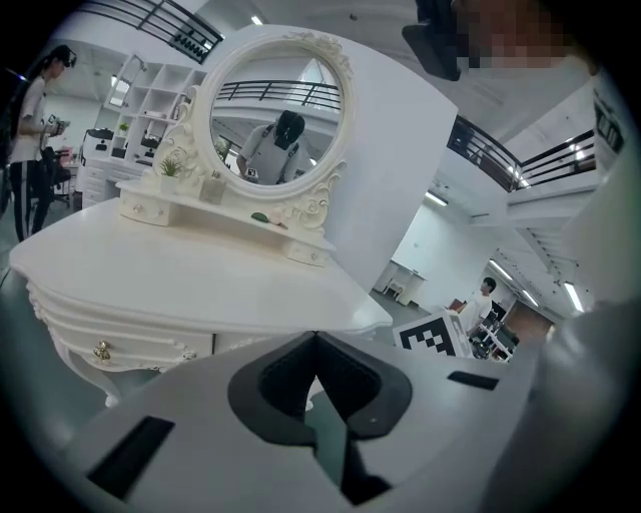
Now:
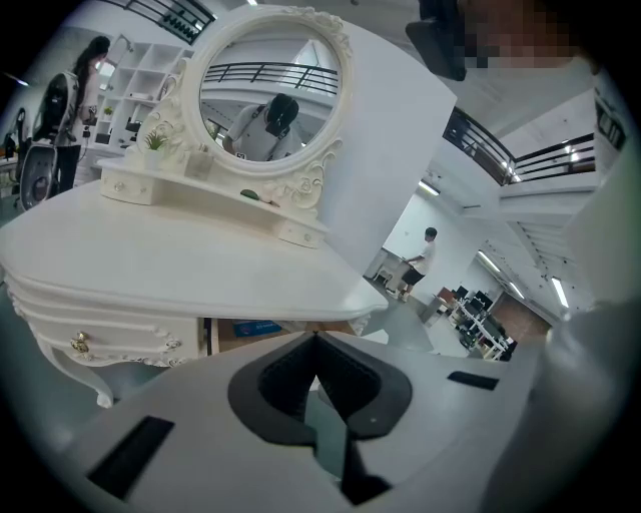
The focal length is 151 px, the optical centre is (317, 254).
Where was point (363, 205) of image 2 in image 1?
[369, 222]
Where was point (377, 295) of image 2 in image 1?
[382, 312]
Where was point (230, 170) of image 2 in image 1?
[242, 194]
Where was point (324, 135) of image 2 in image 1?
[329, 158]
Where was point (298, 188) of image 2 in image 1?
[306, 210]
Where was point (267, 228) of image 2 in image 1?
[277, 248]
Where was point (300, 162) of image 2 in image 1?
[307, 185]
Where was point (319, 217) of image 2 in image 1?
[326, 236]
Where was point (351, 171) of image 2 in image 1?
[356, 189]
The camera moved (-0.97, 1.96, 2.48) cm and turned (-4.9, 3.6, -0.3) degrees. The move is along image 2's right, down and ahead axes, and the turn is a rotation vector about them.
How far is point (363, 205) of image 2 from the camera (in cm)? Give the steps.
Match in image 1: (369, 222)
Lens distortion: small
With the camera's turn undone = (369, 222) rotated by (4.9, -3.6, 0.3) degrees = (360, 209)
Parallax in y = 209 - 205 = 4 px, too small to triangulate
Estimated depth ~ 79.9 cm
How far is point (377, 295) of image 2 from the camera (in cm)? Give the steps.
Match in image 1: (382, 312)
Lens distortion: small
With the camera's turn undone = (382, 312) rotated by (4.9, -3.6, 0.3) degrees = (369, 297)
Parallax in x = 369 - 377 = -8 px, too small to triangulate
Estimated depth ~ 45.6 cm
